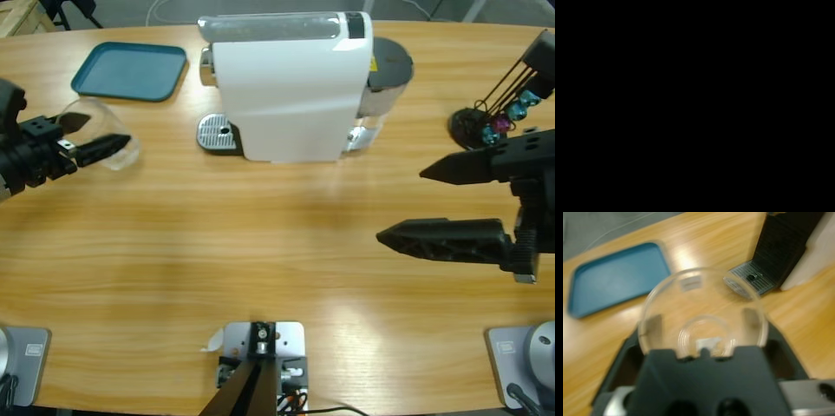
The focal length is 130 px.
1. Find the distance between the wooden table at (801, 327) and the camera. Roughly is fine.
about 22 cm
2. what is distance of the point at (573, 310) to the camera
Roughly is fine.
about 27 cm
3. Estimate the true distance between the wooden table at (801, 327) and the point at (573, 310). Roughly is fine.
about 46 cm
